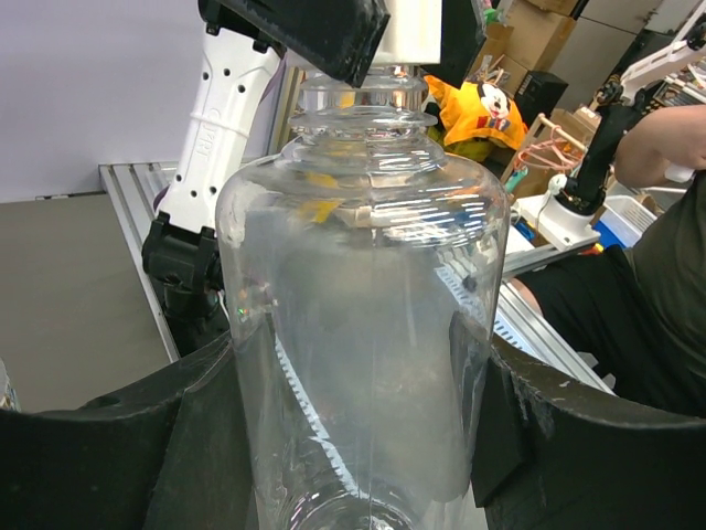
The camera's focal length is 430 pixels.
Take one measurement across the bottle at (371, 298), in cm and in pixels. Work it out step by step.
Actual size: about 5.8 cm
Endpoints: (226, 298), (496, 298)
Size in pixels = 496 - 226 = 270 px
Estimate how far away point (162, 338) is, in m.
0.515
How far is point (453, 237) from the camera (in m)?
0.078
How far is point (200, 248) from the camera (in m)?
0.434
